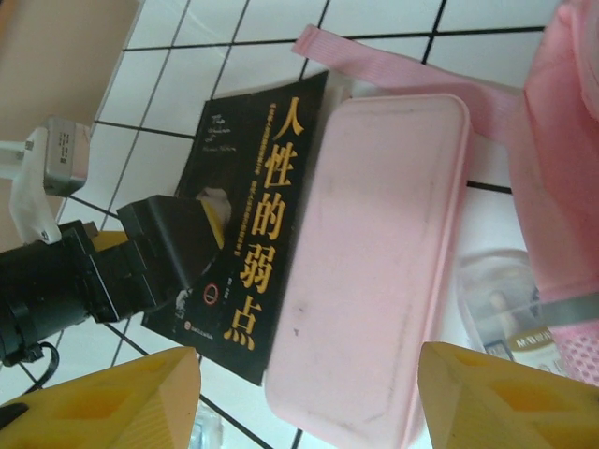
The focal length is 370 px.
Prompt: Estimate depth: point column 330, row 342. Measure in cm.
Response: 20.7 centimetres.

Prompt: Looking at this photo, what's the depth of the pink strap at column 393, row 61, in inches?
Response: About 10.3 inches.

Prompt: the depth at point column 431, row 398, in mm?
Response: About 84 millimetres from the camera.

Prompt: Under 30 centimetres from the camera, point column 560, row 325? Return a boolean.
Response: true

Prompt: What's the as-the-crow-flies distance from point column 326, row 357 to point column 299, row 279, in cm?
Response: I get 4.9 centimetres.

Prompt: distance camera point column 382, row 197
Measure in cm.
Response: Estimated at 21.2 centimetres.

